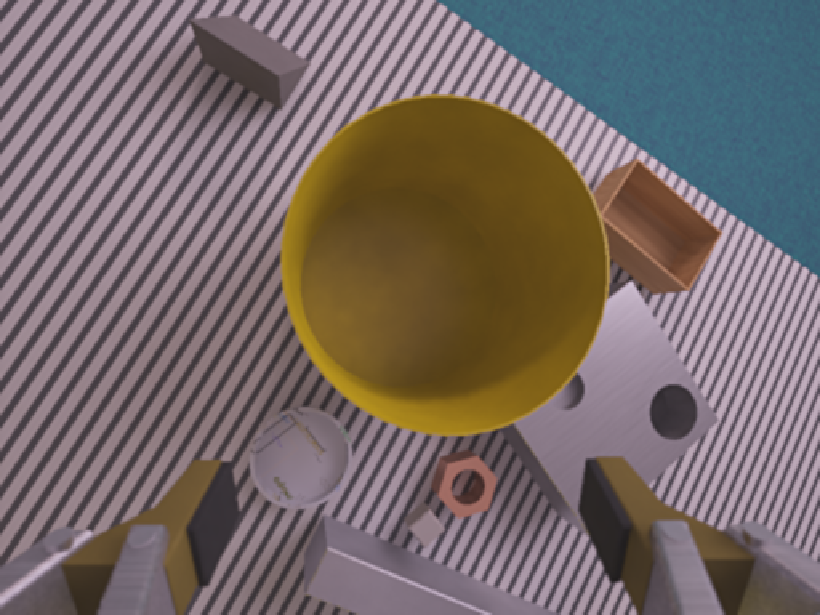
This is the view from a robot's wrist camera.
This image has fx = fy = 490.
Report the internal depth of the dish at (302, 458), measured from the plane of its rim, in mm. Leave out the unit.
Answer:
9
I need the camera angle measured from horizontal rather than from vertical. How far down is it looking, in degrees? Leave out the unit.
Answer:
77
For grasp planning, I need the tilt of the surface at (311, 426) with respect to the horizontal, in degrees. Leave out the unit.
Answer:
0
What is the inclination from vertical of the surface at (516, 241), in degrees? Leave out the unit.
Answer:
3
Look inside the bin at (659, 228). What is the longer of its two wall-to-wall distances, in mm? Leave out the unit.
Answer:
88
